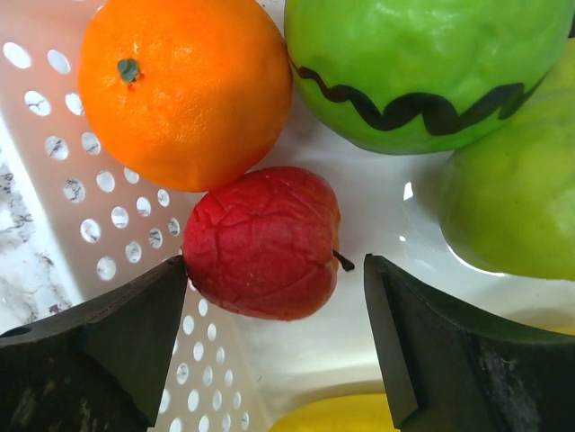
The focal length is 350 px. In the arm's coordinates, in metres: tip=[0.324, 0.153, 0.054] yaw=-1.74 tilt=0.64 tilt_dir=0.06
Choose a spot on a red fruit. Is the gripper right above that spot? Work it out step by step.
Red fruit: at (260, 236)
Going straight down, the gripper lands at: (276, 264)
Gap right in the image ≈ 0.000 m
Gap up in the image ≈ 0.019 m
Image right, in the arm's axes = (cos(yaw), sin(yaw)) = (cos(-1.74), sin(-1.74)) = (-0.168, -0.986)
Image up, in the arm's axes = (-sin(yaw), cos(yaw)) = (0.986, -0.168)
Move = gap right · image right + gap up · image up = 0.000 · (-0.168, -0.986) + 0.019 · (0.986, -0.168) = (0.019, -0.003) m
Goal = tip + move = (0.324, 0.153) + (0.019, -0.003) = (0.343, 0.150) m
Length of the move = √(0.019² + (-0.003)²) = 0.019 m
Lined up (within 0.02 m)? 0.019 < 0.02, so yes
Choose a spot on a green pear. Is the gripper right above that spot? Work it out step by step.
Green pear: at (508, 193)
Going straight down, the gripper lands at: (276, 264)
Gap right in the image ≈ 0.078 m
Gap up in the image ≈ 0.036 m
Image right, in the arm's axes = (cos(yaw), sin(yaw)) = (cos(-1.74), sin(-1.74)) = (-0.168, -0.986)
Image up, in the arm's axes = (-sin(yaw), cos(yaw)) = (0.986, -0.168)
Move = gap right · image right + gap up · image up = 0.078 · (-0.168, -0.986) + 0.036 · (0.986, -0.168) = (0.022, -0.083) m
Goal = tip + move = (0.324, 0.153) + (0.022, -0.083) = (0.346, 0.070) m
Length of the move = √(0.022² + (-0.083)²) = 0.086 m
Lined up (within 0.02 m)? 0.086 ≥ 0.02, so no
